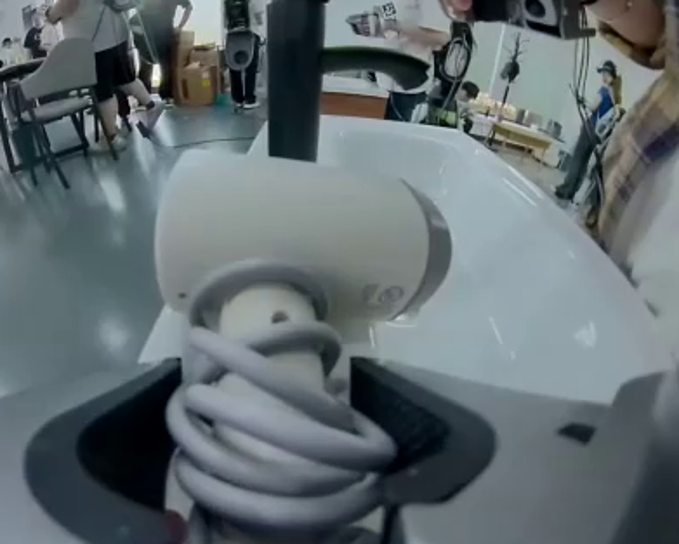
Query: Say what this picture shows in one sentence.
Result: A wide-angle close-up shows a white device wrapped in grey cord in front of a shiny white basin, with people and furniture in a busy room behind.
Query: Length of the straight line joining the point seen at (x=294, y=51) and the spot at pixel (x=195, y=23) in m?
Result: 4.18 meters
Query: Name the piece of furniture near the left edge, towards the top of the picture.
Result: It is a chair with thin dark legs.
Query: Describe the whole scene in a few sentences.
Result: A white cylindrical device with a thick grey cord wrapped around its lower part fills the middle of the view, framed by grey and black parts at the bottom. Behind it is a glossy white tub-like basin on a smooth grey floor. Several people, a chair, cardboard boxes and tables are visible in the bright room beyond.
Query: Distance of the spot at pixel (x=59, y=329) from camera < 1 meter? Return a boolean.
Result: True
